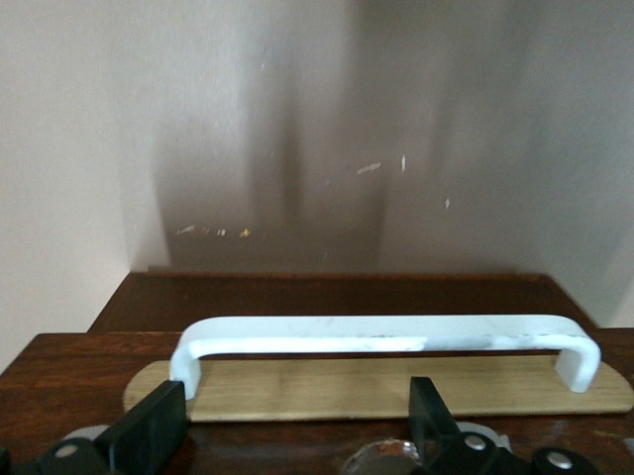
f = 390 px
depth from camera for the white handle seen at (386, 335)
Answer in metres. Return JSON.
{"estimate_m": 0.132}
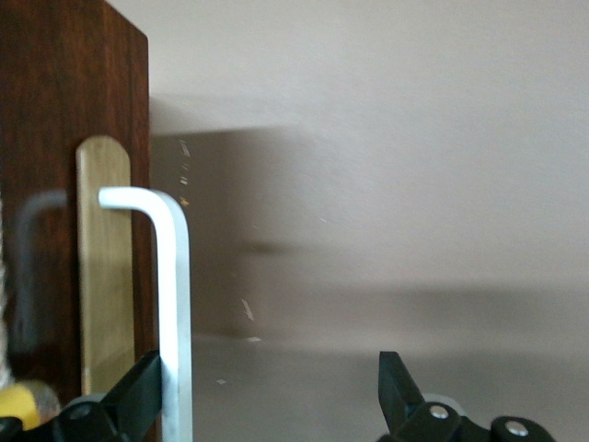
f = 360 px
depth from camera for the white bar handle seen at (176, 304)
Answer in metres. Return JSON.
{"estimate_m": 0.136}
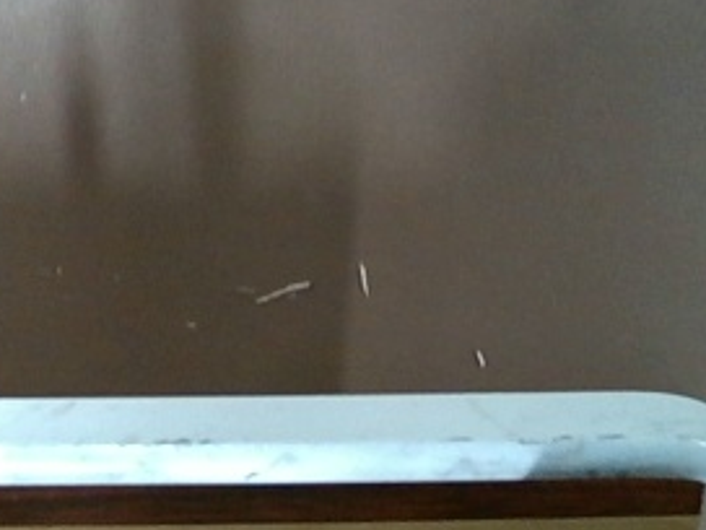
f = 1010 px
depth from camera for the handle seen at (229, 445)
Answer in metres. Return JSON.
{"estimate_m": 0.151}
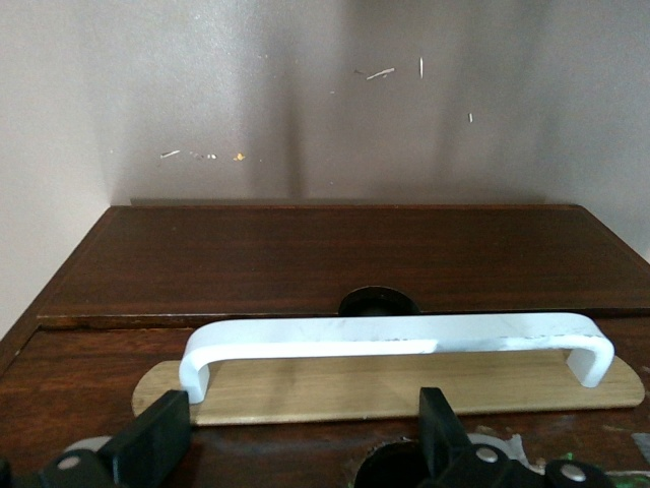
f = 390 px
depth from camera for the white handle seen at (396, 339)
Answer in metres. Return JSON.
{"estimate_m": 0.136}
